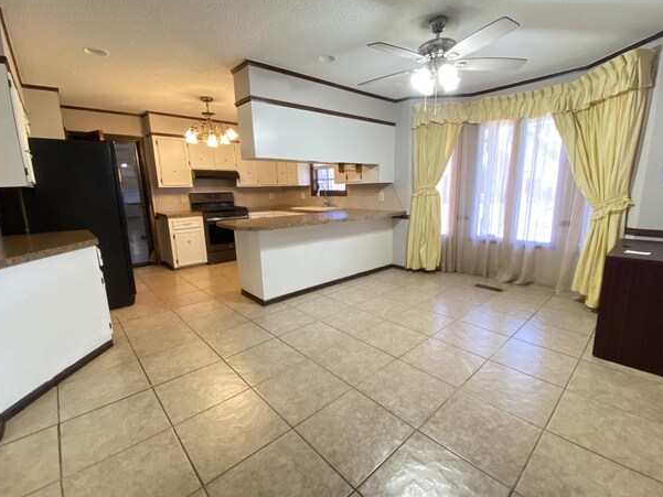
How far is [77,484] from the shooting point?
1.40 m

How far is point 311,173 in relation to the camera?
20.3 ft

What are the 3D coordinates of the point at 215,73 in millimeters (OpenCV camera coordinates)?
(-1216, -1846, 3238)

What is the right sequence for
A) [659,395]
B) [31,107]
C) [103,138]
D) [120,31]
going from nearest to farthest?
[659,395] → [120,31] → [31,107] → [103,138]

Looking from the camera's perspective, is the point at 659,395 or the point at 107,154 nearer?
the point at 659,395

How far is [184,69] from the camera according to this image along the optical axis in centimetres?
312

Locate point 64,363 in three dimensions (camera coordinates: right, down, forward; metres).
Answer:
(-1.87, 0.81, 2.18)

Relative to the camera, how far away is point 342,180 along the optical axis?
5.22 metres

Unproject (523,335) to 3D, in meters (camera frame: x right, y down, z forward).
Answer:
(1.67, 0.76, 2.58)

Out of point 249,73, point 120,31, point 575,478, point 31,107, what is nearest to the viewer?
point 575,478

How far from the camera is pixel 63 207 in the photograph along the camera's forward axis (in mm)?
3072

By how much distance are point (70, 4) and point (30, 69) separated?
1600 mm

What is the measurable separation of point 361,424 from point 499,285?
9.72ft

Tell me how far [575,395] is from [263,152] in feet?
10.5

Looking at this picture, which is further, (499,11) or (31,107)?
(31,107)

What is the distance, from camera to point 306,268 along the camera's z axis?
371 centimetres

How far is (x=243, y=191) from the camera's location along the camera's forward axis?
615 cm

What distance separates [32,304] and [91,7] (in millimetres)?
1958

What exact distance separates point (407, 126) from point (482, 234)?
72.4 inches

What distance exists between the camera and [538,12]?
211 centimetres

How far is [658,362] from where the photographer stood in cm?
199

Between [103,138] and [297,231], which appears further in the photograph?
[103,138]

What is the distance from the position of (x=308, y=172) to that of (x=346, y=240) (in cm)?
269
